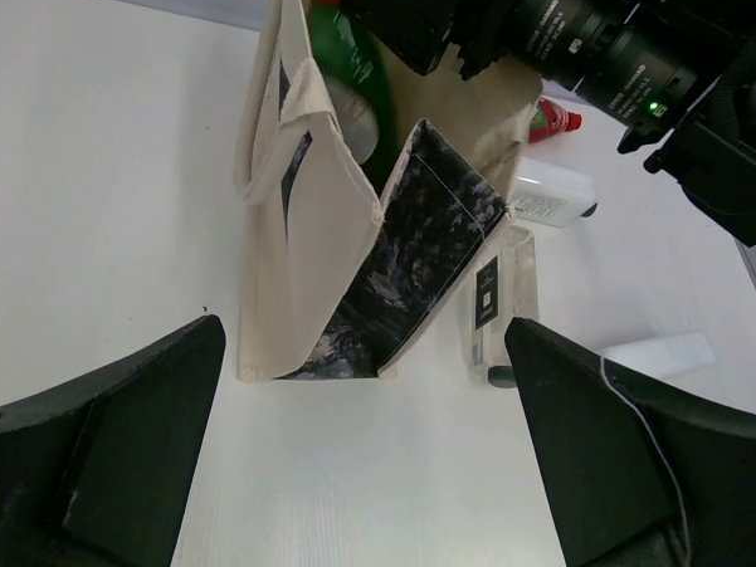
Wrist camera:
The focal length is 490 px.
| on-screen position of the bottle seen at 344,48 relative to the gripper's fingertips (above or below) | Above. |
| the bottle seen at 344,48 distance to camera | 33 centimetres. |
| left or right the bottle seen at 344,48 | Left. |
